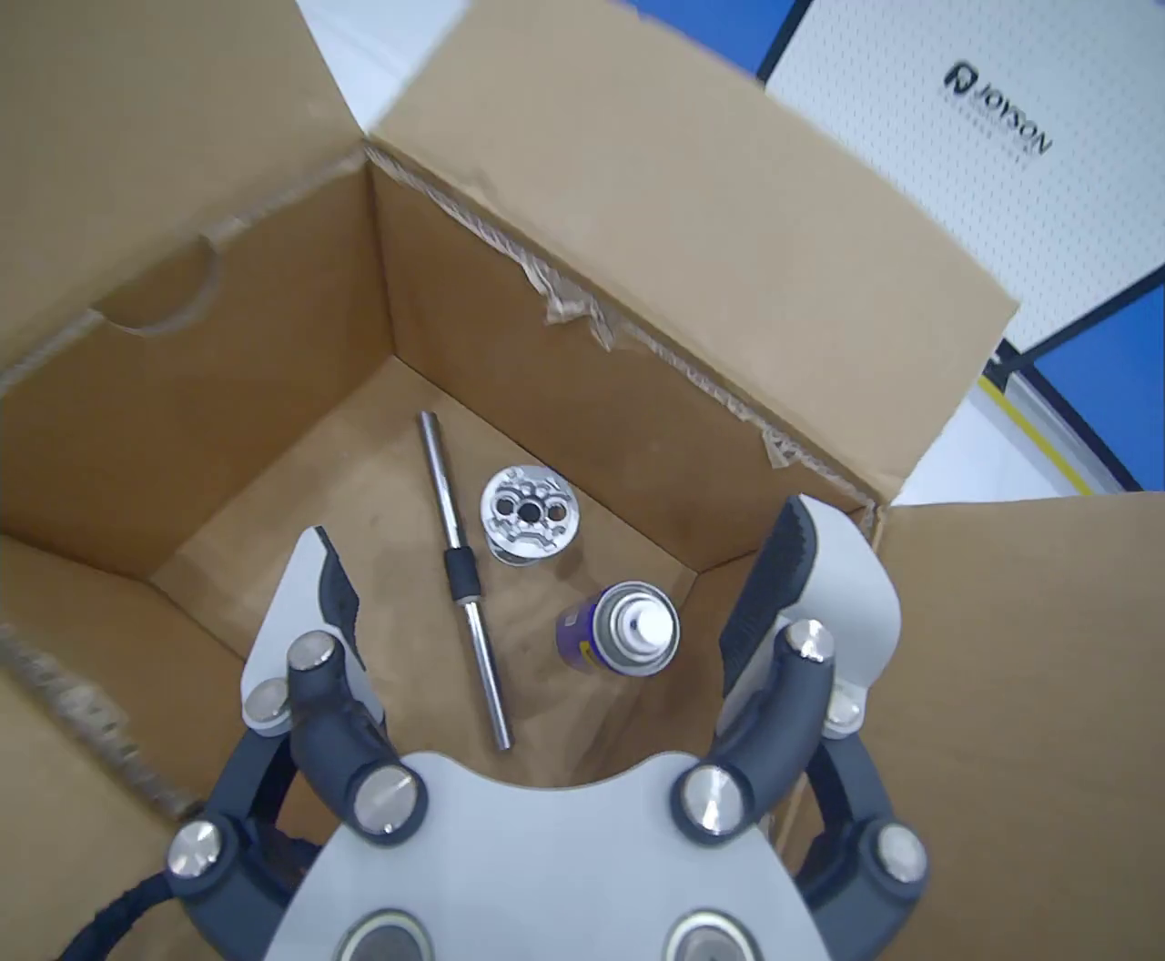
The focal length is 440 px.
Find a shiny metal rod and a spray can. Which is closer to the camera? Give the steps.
Shiny metal rod: at (430, 431), depth ~ 30.2 cm
Spray can: at (624, 629), depth ~ 19.4 cm
Depths: 19.4 < 30.2
Answer: spray can
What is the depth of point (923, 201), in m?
1.449
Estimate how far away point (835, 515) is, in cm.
9.1
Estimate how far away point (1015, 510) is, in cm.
15.0
